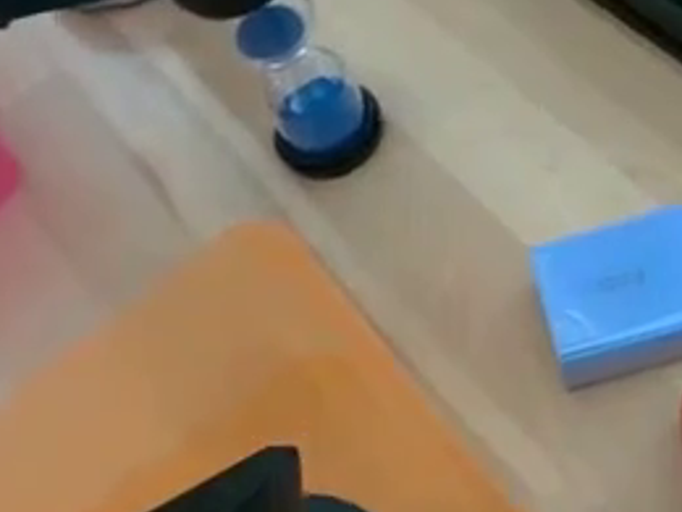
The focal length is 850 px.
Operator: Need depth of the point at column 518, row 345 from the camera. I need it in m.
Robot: 0.297
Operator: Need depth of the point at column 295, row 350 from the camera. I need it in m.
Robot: 0.325
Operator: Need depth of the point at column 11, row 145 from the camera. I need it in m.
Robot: 0.428
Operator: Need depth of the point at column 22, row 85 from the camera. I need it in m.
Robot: 0.447
